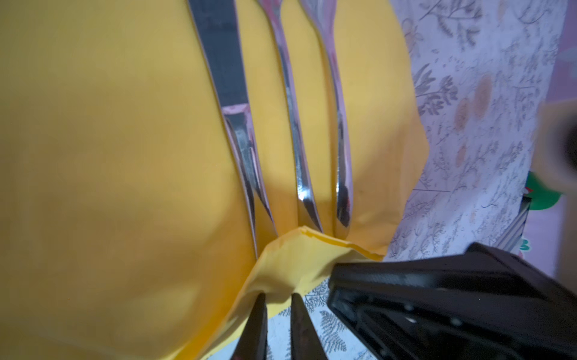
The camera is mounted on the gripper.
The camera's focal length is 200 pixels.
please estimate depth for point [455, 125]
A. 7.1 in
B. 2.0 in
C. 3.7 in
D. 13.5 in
A. 7.1 in
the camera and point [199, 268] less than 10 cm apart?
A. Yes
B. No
A. Yes
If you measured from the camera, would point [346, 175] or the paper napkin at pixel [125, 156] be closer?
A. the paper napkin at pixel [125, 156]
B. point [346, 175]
A. the paper napkin at pixel [125, 156]
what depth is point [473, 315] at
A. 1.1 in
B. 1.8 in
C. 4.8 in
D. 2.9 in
D. 2.9 in
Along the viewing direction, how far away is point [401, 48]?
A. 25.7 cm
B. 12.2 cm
B. 12.2 cm
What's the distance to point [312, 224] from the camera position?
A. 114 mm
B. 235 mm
A. 114 mm
